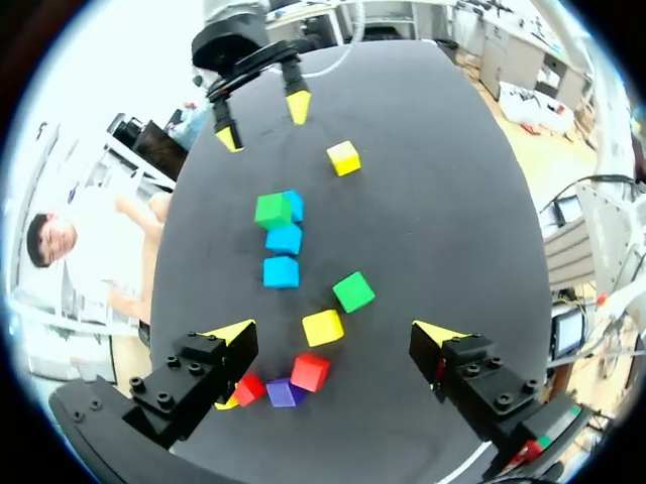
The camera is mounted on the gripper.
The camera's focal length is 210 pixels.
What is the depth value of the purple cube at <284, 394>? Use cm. Depth: 18.2 cm.
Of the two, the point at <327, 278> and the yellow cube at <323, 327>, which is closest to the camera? It looks like the yellow cube at <323, 327> is nearer.
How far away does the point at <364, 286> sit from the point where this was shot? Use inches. Looks like 7.8 in.
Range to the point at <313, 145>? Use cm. Looks like 30.7 cm.
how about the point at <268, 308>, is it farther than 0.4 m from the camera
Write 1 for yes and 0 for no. 0
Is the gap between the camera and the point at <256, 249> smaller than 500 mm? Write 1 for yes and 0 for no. 1
